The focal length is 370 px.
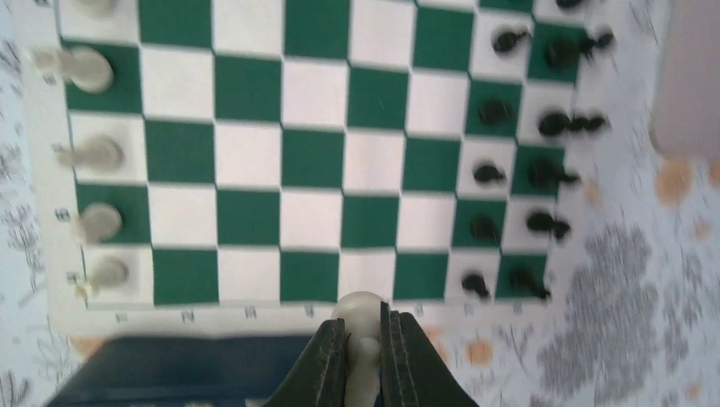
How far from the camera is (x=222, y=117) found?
20.4 cm

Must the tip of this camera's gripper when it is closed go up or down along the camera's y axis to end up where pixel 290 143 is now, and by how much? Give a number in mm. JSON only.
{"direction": "up", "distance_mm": 71}

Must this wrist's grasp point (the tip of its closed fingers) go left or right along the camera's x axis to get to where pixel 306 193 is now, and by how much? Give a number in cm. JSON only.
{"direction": "left", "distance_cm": 3.5}

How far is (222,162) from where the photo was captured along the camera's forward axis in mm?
209

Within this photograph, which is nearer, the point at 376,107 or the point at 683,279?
the point at 376,107

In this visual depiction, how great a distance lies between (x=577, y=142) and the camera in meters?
0.241

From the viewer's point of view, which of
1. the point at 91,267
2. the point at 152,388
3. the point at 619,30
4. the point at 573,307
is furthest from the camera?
the point at 573,307

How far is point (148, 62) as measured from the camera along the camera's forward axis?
192 mm

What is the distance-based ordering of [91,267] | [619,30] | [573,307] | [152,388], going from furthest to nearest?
[573,307]
[619,30]
[91,267]
[152,388]

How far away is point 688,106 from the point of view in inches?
9.68

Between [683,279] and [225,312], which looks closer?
[225,312]

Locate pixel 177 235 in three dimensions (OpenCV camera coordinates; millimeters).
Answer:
(-108, 17, 213)

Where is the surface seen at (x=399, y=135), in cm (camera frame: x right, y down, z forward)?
(2.3, -4.3, 22.1)

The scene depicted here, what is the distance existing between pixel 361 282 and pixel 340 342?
0.162 meters

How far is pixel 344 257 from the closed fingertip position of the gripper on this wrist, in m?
0.137

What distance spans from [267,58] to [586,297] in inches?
10.81

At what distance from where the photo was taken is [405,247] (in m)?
0.237

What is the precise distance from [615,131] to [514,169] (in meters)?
0.076

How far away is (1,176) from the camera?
0.637 ft

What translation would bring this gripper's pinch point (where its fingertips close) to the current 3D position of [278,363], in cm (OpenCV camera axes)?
(-5.1, 5.7, 11.6)

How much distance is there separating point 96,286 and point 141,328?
0.037 m

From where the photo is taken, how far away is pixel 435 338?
254mm

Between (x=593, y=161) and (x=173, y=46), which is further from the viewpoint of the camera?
(x=593, y=161)

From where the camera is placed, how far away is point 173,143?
202 millimetres

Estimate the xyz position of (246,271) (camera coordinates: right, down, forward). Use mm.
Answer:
(-71, 40, 224)

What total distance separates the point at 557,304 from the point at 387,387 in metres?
0.251

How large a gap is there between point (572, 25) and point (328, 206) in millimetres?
189
